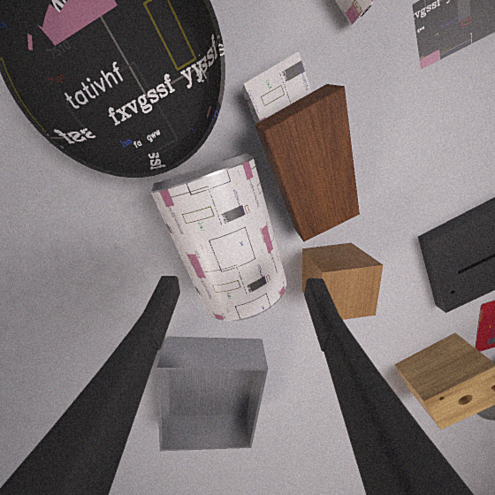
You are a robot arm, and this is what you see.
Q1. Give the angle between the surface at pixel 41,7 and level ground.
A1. 52 deg

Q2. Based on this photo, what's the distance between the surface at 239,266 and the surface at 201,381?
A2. 21.1 cm

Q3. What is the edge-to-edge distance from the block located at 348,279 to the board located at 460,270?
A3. 7.1 cm

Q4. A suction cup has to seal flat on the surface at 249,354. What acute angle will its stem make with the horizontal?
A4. 0 deg

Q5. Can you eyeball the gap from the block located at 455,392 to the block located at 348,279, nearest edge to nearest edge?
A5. 15.6 cm

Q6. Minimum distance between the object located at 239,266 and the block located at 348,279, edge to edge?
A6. 2.7 cm

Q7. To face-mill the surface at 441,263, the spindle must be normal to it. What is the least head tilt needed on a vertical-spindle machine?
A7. 0 deg

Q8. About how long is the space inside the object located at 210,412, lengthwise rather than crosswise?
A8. 12.8 cm

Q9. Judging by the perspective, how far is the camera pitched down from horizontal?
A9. 67 deg

